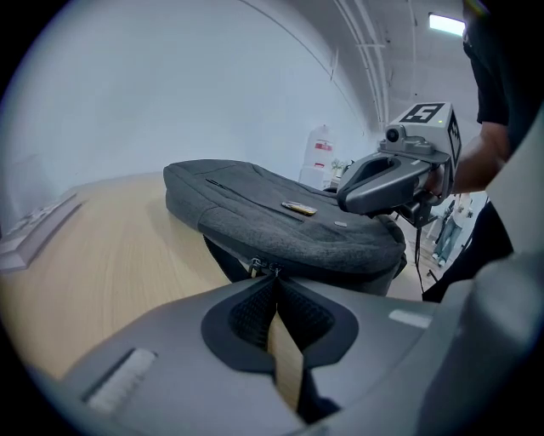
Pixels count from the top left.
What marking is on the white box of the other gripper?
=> It has a black-and-white square marker pattern on it.
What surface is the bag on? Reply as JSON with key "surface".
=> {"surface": "light wood tabletop"}
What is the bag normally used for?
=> It is normally used for carrying personal belongings.
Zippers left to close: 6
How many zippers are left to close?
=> There are 6 zippers left to close.
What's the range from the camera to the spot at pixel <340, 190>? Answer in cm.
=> 12.5 centimeters
